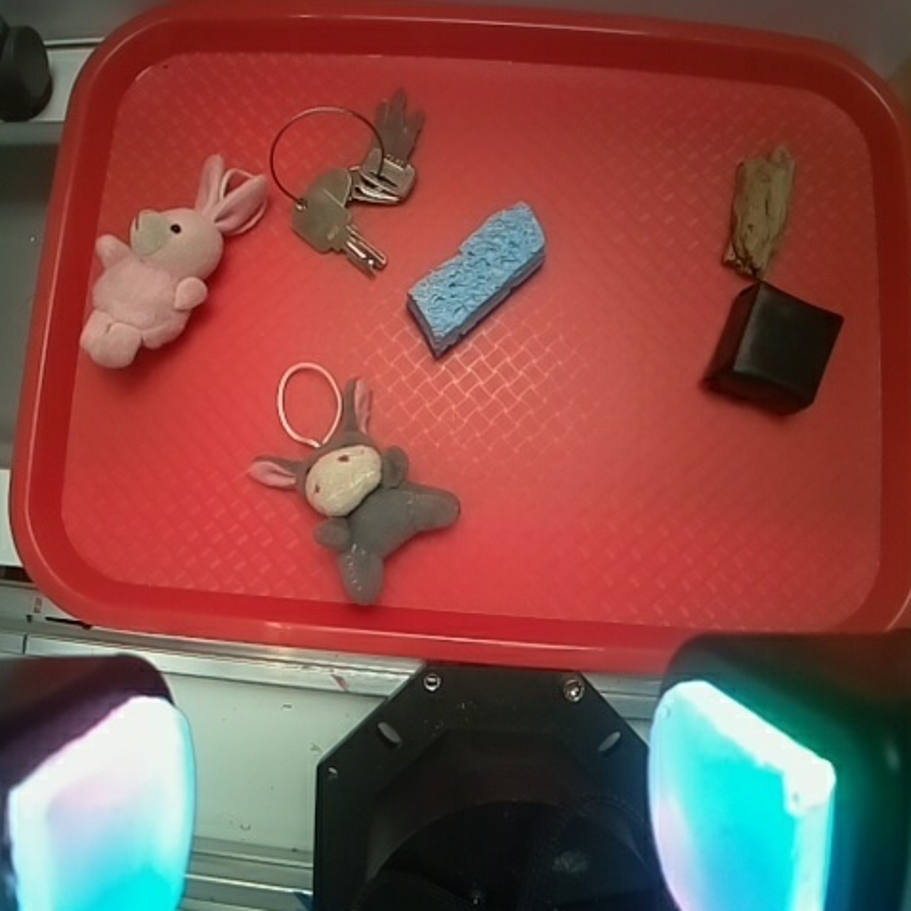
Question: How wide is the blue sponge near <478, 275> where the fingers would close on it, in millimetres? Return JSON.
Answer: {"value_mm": 30}

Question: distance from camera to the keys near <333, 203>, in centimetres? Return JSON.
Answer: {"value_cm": 29.8}

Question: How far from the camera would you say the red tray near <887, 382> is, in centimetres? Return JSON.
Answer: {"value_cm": 28.8}

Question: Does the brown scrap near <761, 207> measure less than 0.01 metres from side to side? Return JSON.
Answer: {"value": false}

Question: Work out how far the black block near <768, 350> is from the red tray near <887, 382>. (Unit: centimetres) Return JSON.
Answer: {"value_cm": 7.4}

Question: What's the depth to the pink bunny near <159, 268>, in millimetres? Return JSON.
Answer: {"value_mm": 273}

